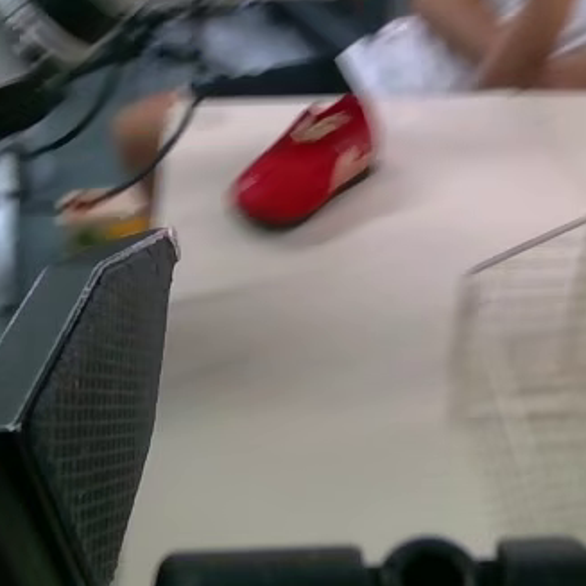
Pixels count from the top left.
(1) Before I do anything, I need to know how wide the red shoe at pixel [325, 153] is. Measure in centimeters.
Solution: roughly 6.7 cm
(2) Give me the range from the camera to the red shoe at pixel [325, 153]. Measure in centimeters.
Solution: It's about 57.3 cm away.
